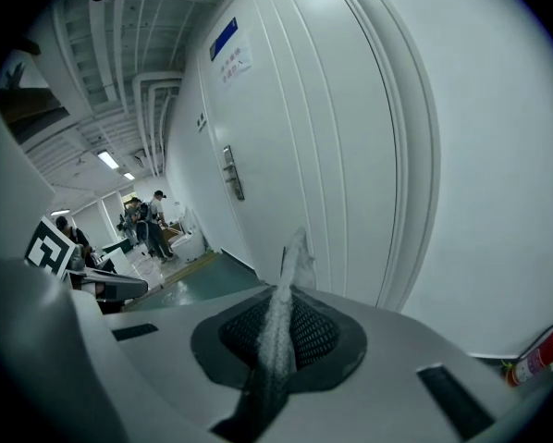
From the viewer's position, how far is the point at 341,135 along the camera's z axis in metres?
0.340

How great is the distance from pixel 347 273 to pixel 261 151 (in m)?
0.652

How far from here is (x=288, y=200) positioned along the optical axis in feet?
1.962

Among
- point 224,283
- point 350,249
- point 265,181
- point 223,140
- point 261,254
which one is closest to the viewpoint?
point 350,249

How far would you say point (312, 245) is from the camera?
61.5cm

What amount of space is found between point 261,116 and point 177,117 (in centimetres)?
165.0

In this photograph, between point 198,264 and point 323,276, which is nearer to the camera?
point 323,276

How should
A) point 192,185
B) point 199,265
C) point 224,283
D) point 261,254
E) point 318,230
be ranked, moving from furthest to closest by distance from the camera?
point 199,265, point 192,185, point 224,283, point 261,254, point 318,230

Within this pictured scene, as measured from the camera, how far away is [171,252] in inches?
113.12

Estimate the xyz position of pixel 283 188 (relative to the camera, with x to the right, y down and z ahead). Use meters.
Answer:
(0.029, -0.142, 0.586)

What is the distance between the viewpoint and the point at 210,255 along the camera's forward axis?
2.196 m

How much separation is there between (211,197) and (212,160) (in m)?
0.432

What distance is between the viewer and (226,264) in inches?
69.31

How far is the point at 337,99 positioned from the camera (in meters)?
0.294

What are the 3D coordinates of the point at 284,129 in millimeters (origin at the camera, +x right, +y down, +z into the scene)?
(25, -334, 456)

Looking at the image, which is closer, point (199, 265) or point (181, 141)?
point (181, 141)

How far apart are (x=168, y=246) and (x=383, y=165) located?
3870 mm

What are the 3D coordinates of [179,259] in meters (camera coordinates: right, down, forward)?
(-2.061, 0.806, 2.644)

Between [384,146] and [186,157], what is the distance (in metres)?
1.938

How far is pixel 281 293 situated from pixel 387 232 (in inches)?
17.07

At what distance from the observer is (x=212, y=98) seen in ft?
2.154

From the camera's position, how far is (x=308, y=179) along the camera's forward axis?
1.591 ft

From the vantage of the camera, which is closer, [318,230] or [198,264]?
[318,230]
